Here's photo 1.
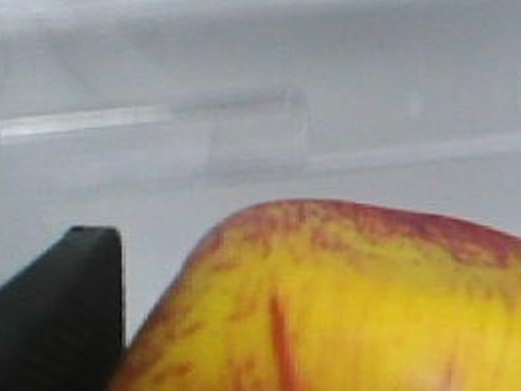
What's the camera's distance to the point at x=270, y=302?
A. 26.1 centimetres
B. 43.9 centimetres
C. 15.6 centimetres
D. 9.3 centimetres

D

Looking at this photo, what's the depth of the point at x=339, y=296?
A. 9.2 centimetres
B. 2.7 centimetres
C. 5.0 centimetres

A

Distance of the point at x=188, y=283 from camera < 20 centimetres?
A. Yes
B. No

A

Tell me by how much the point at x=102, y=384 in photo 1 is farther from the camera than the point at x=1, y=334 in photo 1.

2.8 centimetres.

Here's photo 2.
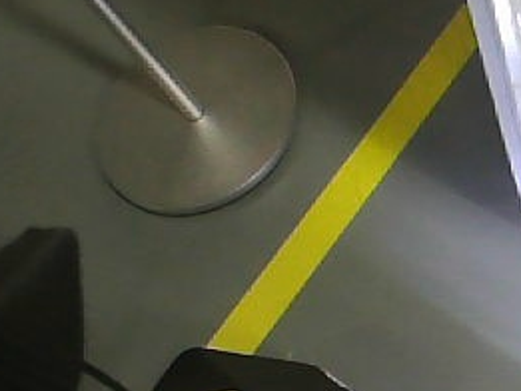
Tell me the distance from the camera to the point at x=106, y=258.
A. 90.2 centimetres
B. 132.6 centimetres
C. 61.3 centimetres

B

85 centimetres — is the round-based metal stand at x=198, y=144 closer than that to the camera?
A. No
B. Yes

A

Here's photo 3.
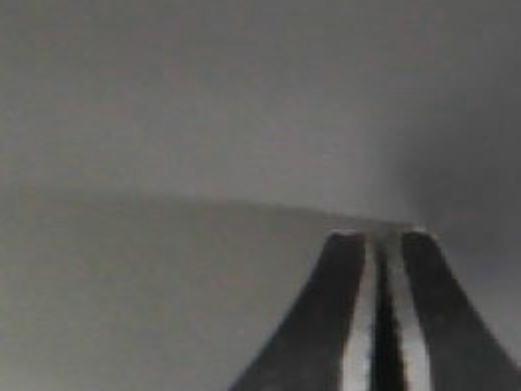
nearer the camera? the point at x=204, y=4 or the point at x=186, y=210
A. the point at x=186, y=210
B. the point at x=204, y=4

B

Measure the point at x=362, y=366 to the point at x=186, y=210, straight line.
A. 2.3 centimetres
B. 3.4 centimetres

B

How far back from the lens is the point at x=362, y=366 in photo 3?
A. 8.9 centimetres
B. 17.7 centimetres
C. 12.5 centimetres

A

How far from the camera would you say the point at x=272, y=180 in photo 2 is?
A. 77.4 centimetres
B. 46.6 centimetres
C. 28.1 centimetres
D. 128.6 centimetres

D

